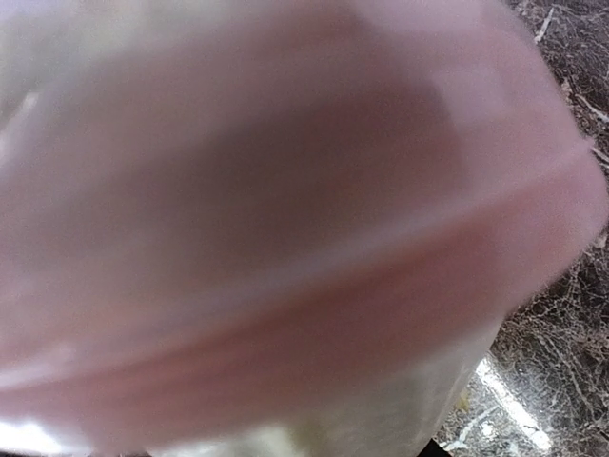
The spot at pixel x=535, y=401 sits 14.9 cm from the camera.
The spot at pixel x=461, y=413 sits 18.8 cm from the camera.
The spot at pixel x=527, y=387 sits 15.4 cm from the camera.
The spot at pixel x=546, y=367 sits 14.7 cm from the camera.
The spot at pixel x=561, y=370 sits 13.9 cm from the camera.
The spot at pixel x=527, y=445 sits 14.6 cm from the camera.
